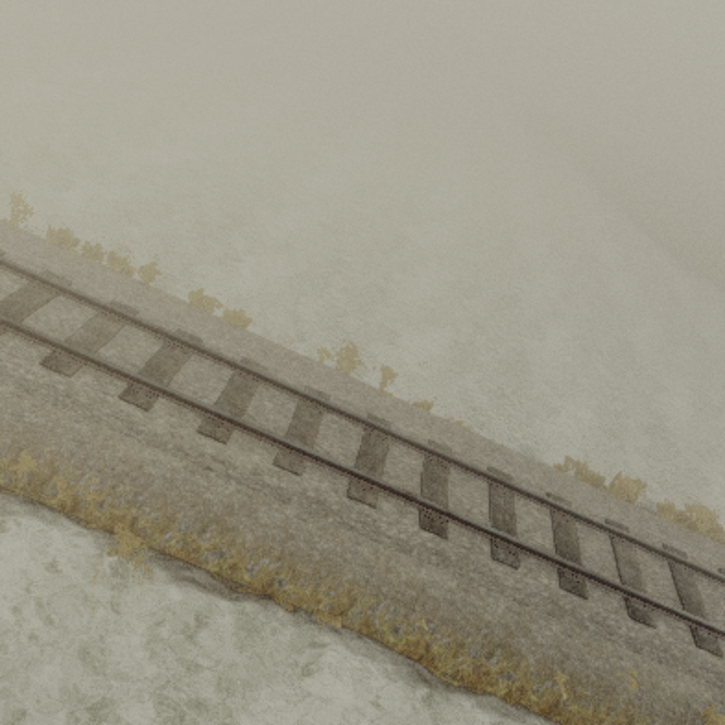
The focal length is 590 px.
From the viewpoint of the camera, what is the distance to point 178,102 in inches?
1047

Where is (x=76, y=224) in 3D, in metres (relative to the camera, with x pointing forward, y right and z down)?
(15.50, -7.52, -3.59)

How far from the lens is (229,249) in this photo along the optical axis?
17.6 metres

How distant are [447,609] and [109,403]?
6560 mm

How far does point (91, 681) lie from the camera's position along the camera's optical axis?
7251mm

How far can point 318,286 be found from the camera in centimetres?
1790

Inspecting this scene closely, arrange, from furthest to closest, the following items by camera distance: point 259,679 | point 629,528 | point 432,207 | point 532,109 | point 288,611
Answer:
point 532,109
point 432,207
point 629,528
point 288,611
point 259,679

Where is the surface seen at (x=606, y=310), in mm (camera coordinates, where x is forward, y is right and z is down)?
(26457, 10627, -2181)

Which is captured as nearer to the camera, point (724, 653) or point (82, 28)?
point (724, 653)

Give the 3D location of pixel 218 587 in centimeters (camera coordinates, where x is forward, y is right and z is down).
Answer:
(878, -222, 347)

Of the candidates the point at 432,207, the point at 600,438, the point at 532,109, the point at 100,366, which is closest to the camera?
the point at 100,366

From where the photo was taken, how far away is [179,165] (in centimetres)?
2119

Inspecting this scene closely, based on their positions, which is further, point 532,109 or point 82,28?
point 532,109

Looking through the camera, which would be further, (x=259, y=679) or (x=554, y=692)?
(x=554, y=692)

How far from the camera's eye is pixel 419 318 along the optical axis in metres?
18.9

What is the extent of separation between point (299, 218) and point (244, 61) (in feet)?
69.2

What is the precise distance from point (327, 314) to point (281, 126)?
54.7ft

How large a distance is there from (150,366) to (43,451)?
8.41ft

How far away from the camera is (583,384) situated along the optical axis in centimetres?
1978

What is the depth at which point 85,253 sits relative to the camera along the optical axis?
13663 millimetres

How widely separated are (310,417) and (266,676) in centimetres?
474
